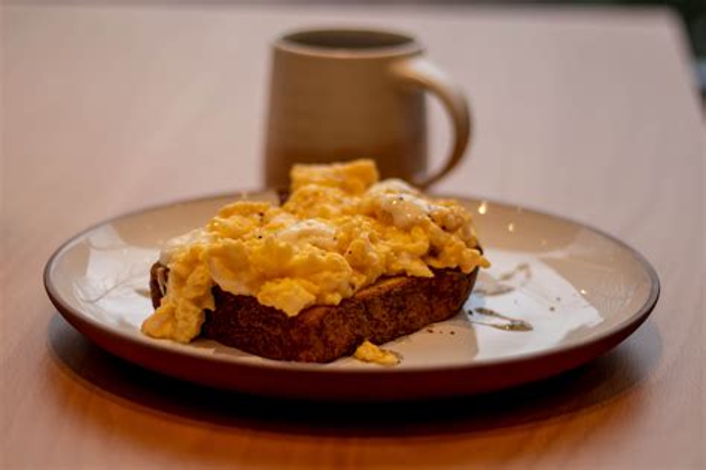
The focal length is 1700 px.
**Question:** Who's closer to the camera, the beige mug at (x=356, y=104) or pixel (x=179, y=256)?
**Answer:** Pixel (x=179, y=256) sits closer.

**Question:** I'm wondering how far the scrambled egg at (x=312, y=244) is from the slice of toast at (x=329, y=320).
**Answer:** They're about 37 mm apart.

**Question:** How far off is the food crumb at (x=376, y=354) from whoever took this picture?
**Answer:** Close to 711 mm.

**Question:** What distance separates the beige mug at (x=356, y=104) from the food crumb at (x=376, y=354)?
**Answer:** Estimated: 256 mm.

